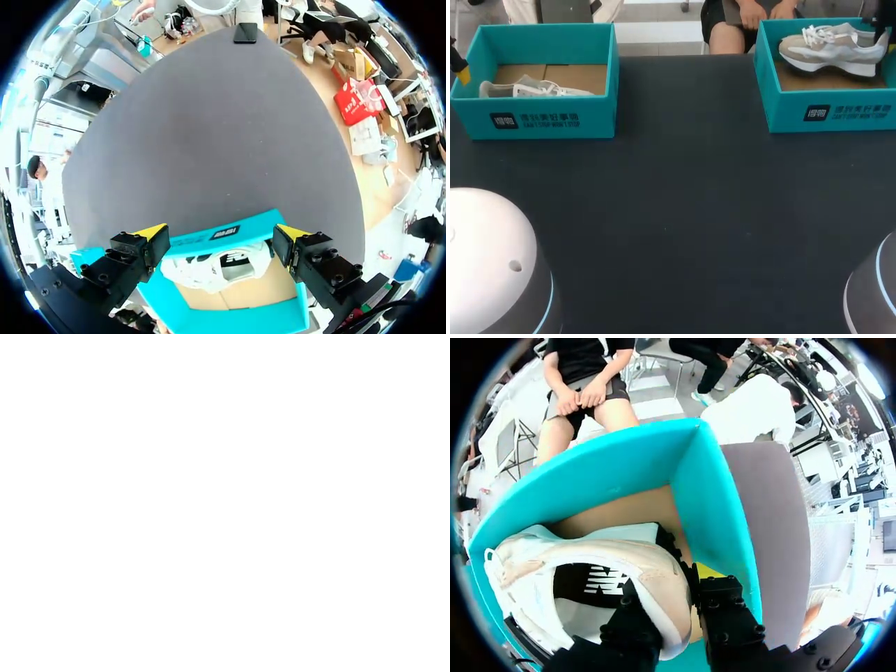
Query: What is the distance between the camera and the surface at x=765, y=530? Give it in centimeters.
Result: The depth is 25 centimeters.
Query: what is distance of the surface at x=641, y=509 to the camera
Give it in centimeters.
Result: Approximately 19 centimeters.
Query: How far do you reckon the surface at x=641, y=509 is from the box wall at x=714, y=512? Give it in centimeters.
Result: Approximately 12 centimeters.
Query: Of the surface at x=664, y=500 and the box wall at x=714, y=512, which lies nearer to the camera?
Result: The box wall at x=714, y=512.
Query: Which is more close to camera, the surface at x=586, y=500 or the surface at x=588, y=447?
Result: The nearer one is the surface at x=588, y=447.
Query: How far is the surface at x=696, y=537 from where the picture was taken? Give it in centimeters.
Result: That's 16 centimeters.
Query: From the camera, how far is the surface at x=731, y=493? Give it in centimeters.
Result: Looks like 8 centimeters.
